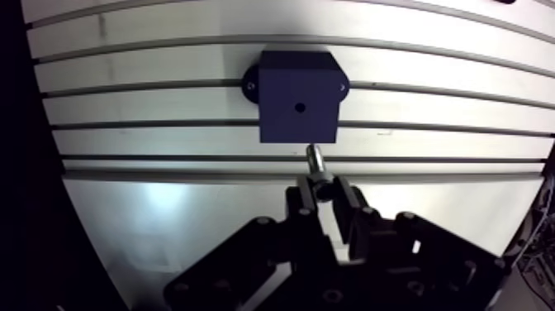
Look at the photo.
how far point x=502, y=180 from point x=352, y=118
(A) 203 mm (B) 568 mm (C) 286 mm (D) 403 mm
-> C
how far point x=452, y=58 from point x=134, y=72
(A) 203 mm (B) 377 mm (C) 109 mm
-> B
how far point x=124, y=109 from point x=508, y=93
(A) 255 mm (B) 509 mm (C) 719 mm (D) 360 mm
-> B
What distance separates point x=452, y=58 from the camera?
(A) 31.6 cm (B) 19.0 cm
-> A
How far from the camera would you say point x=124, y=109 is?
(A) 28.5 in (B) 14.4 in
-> B
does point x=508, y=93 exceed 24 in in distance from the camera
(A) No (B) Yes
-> A
